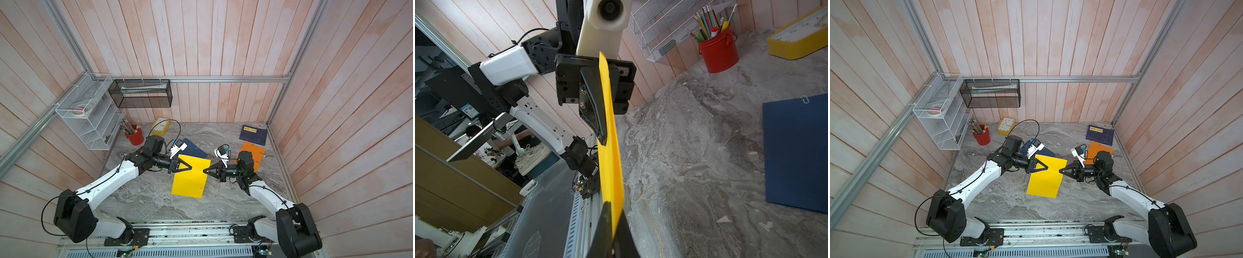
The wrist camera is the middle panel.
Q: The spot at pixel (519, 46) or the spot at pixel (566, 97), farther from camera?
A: the spot at pixel (519, 46)
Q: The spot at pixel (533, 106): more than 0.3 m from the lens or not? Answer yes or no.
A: yes
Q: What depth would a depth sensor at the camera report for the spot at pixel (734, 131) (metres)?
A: 0.322 m
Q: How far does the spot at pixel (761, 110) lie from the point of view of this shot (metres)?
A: 0.316 m
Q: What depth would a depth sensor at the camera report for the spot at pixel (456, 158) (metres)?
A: 0.779 m
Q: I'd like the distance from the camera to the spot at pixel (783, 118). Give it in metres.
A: 0.278 m
